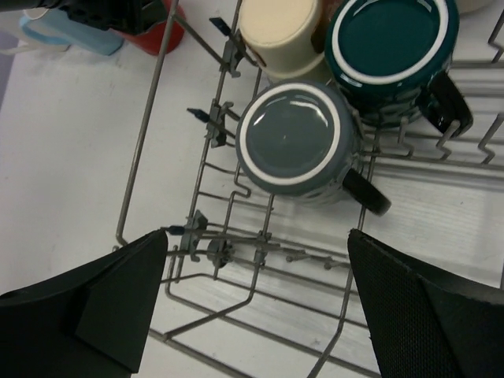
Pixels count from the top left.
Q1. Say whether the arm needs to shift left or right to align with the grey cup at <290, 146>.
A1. right

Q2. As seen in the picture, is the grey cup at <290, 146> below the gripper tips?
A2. no

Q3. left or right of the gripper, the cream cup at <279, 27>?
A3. right

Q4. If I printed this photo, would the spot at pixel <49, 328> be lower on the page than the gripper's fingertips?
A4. yes

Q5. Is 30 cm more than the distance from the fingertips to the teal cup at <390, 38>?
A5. yes

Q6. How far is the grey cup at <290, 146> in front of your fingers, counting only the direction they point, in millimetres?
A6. approximately 77 mm

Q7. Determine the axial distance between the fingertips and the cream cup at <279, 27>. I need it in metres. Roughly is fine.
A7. approximately 0.16 m

